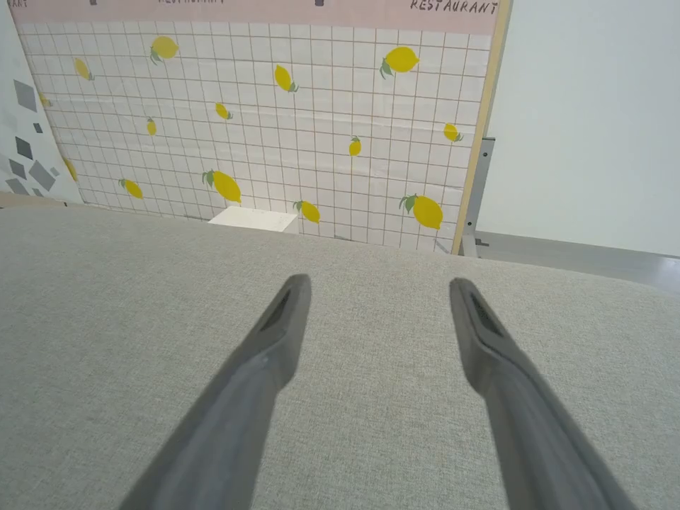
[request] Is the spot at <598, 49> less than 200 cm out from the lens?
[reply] Yes
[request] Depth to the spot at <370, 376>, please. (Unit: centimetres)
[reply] The depth is 27.5 cm.
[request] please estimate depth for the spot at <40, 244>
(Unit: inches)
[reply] The depth is 18.1 in.
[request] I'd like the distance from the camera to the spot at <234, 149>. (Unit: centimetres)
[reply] Approximately 98.1 cm.
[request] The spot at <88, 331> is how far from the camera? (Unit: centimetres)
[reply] 32.2 cm from the camera.
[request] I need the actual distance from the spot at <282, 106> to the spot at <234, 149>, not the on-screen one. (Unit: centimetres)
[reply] Roughly 19.3 cm.
